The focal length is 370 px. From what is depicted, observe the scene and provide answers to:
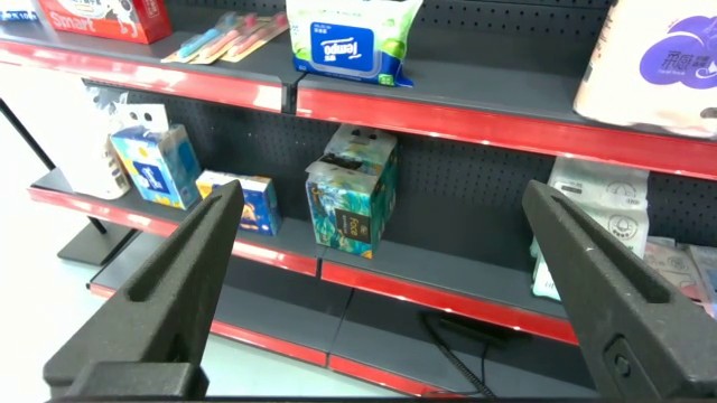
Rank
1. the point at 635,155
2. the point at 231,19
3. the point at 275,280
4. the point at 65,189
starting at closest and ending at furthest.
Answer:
the point at 635,155
the point at 231,19
the point at 65,189
the point at 275,280

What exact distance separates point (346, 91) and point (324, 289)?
705 mm

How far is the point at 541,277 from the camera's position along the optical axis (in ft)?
2.25

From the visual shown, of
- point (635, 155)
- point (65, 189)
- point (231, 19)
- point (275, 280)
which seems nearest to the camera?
point (635, 155)

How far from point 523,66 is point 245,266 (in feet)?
2.97

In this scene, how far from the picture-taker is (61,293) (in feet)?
3.76

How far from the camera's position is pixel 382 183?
706 mm

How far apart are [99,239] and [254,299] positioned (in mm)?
690

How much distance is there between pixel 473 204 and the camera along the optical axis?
879mm

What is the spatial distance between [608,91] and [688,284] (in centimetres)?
51.5

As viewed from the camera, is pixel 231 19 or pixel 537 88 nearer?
pixel 537 88

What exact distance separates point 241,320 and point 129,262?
421 millimetres

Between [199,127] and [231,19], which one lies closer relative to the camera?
[231,19]

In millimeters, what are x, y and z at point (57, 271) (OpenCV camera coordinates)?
(-997, 217, 1209)

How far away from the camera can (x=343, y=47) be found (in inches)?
19.28

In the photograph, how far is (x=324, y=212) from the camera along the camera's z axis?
70.6 centimetres

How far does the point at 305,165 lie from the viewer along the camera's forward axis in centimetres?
94.7

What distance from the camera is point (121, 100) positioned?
2.565 ft

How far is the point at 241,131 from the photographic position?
952 mm

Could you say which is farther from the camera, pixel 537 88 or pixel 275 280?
pixel 275 280

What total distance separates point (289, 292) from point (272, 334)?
5.11 inches

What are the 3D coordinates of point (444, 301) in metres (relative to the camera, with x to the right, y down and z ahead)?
(0.165, 0.184, 0.708)

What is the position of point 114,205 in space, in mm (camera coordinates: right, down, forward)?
(-563, -2, 845)
